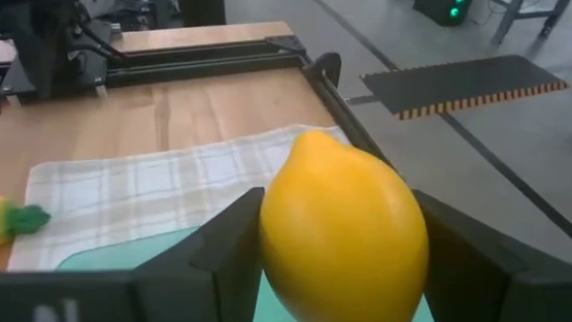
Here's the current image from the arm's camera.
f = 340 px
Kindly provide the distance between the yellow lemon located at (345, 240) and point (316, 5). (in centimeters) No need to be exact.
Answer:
Approx. 339 centimetres
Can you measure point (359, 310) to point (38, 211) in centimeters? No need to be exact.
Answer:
Approx. 34 centimetres
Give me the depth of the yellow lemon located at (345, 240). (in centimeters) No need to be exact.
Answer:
Approx. 7 centimetres
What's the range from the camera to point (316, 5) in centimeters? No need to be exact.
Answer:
Approx. 311 centimetres
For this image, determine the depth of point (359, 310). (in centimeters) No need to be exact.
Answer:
Approx. 7 centimetres
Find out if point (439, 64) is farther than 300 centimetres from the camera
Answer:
No
